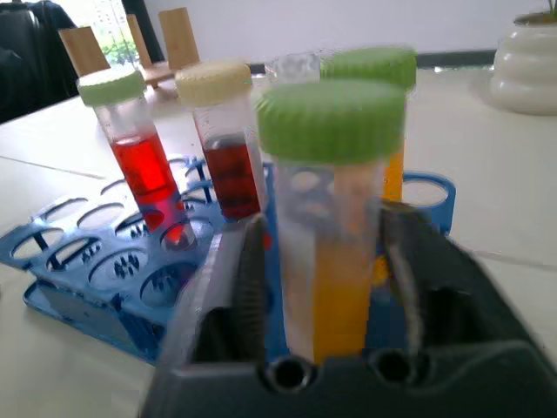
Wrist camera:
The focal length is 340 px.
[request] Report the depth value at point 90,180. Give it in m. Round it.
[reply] I'd estimate 0.39 m.
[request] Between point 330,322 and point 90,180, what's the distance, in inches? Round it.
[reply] It's about 15 in.
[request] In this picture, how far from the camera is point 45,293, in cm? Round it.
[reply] The depth is 19 cm.
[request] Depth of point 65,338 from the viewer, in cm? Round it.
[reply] Roughly 21 cm.
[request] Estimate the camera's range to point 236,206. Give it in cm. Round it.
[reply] It's roughly 19 cm from the lens.
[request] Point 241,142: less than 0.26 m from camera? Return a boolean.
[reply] True
